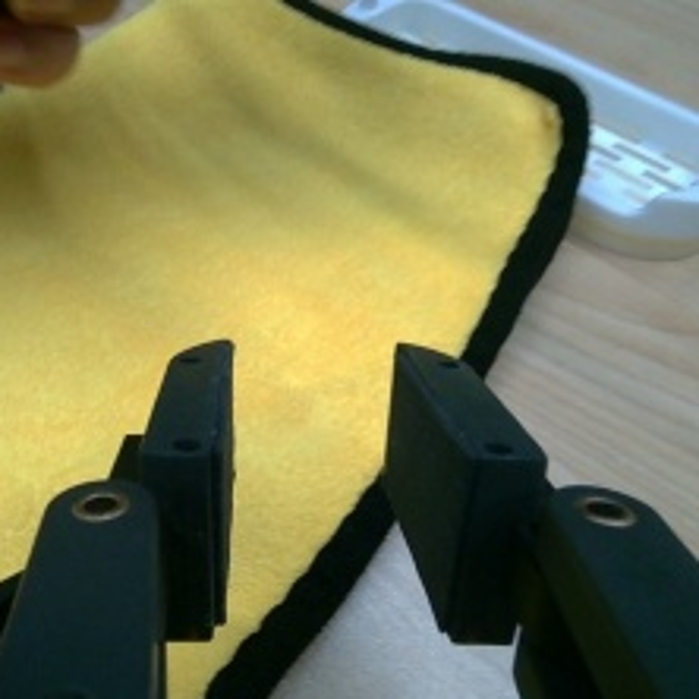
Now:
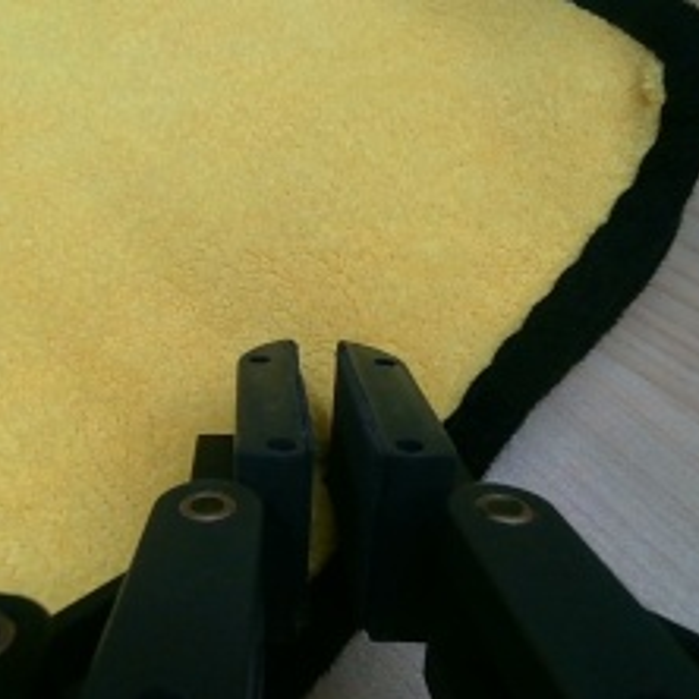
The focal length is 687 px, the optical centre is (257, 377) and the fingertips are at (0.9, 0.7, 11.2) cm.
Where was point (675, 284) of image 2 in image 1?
[567, 397]
